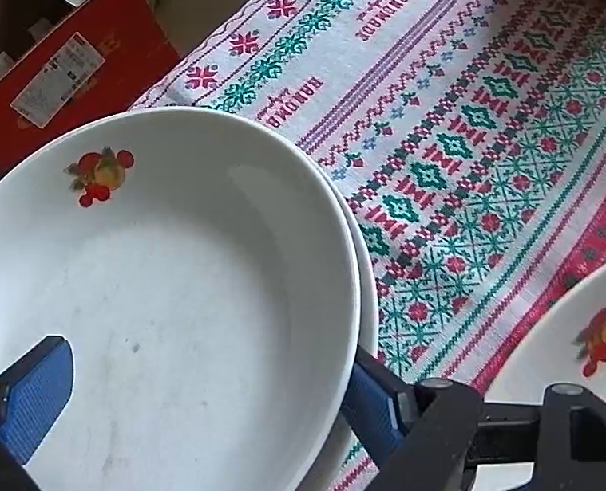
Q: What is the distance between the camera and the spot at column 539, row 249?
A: Approximately 8 inches
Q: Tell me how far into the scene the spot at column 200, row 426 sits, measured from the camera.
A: Approximately 6 inches
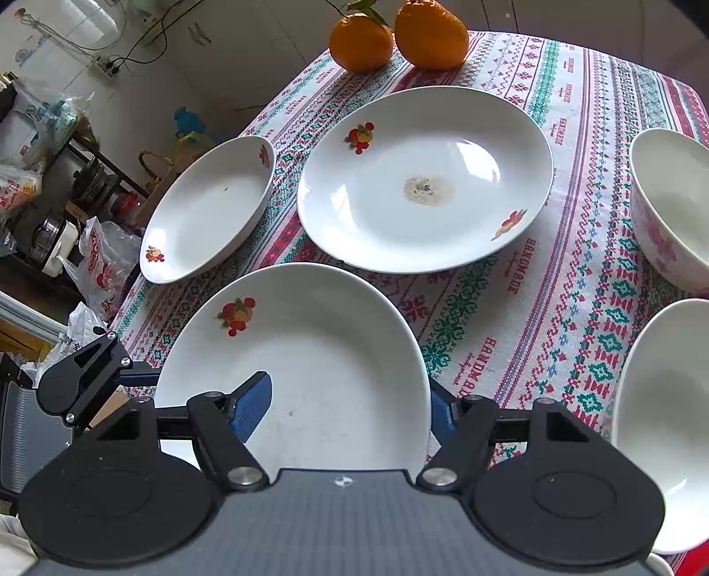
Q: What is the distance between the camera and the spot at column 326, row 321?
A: Approximately 7 inches
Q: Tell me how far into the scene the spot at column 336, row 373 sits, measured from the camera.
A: Approximately 6 inches
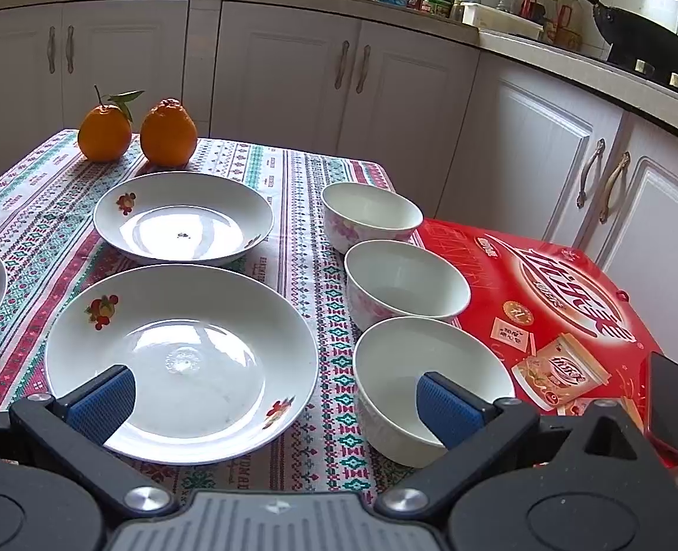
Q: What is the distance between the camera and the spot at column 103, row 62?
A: Approximately 39 inches
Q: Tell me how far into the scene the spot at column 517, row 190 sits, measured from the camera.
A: Approximately 39 inches
